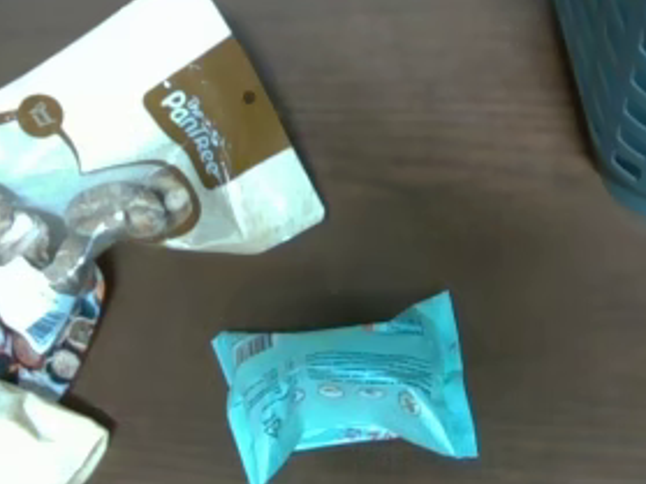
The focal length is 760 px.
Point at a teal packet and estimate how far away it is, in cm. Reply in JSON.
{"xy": [353, 385], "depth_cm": 34.4}
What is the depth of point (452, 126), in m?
0.45
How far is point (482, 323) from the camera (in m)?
0.39
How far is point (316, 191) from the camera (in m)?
0.45
